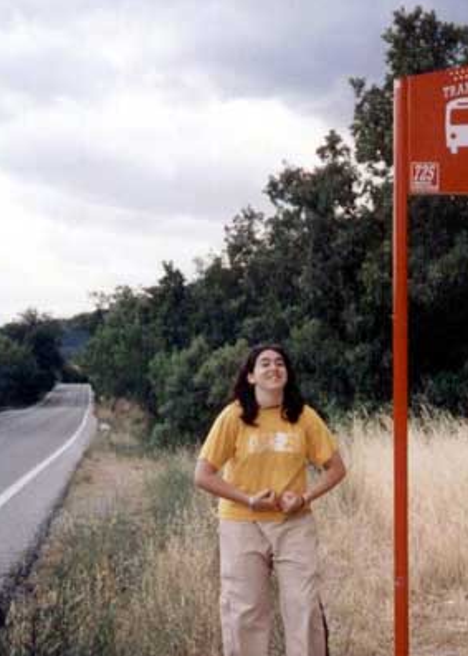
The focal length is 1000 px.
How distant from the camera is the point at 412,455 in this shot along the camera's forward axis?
10395mm

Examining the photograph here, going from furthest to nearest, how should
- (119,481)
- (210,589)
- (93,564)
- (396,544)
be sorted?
(119,481)
(93,564)
(210,589)
(396,544)

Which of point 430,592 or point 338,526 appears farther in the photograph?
point 338,526

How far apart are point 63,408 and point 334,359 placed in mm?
50988

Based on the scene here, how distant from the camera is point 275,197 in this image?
26904 mm

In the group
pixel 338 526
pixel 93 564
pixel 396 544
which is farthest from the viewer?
pixel 338 526

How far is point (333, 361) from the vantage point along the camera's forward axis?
23336 mm

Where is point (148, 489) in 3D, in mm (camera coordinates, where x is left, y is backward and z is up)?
(1120, -13036, -2113)

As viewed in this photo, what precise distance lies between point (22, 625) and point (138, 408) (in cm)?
3234

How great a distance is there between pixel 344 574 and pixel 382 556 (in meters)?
0.51

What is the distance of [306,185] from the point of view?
24389 millimetres

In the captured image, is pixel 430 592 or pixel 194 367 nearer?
pixel 430 592

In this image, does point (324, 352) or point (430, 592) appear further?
point (324, 352)

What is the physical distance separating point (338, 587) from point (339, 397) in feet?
55.7

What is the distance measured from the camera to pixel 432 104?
4300 millimetres

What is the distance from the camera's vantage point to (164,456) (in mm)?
19902

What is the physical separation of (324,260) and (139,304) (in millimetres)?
15818

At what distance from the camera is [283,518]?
4.35 meters

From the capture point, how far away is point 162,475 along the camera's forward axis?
1367 cm

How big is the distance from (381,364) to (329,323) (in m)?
1.94

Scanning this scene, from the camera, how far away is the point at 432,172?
14.1 ft

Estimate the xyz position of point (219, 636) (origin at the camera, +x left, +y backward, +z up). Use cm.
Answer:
(8, -511, -159)

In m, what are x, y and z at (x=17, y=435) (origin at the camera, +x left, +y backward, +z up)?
(7.13, -33.17, -3.55)
